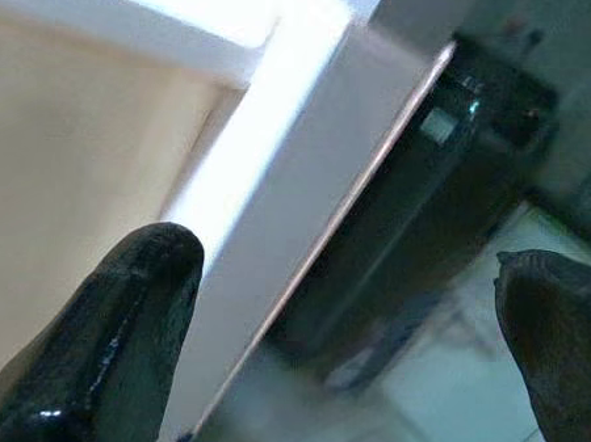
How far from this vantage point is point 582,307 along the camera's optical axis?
0.074 m

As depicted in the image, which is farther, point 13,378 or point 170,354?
point 170,354

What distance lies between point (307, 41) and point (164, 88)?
5.21 inches

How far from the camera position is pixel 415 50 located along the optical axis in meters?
0.525

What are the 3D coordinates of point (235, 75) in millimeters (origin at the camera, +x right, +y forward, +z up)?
(-49, 427, 120)

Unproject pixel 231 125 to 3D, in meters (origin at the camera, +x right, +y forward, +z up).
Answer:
(-0.054, 0.442, 0.081)

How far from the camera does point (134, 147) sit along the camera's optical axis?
0.408 m

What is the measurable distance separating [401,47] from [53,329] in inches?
19.31

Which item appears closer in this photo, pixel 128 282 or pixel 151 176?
pixel 128 282

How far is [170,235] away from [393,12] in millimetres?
431

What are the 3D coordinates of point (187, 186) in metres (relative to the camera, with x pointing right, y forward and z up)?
(-0.095, 0.465, 0.031)

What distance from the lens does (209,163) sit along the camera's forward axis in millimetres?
451

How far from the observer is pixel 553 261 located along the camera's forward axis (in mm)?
88

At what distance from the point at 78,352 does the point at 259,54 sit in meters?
0.400

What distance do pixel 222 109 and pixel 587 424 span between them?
39.8cm

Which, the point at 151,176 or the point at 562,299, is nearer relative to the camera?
the point at 562,299

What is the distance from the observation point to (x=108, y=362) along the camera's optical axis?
0.208 feet

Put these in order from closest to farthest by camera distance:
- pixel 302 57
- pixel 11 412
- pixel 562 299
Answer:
pixel 11 412 < pixel 562 299 < pixel 302 57

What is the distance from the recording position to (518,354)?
9.6 centimetres

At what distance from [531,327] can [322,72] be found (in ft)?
1.222

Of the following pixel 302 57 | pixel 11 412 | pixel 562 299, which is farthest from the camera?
pixel 302 57

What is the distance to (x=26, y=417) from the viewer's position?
2.28 inches

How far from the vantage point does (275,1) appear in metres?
0.471
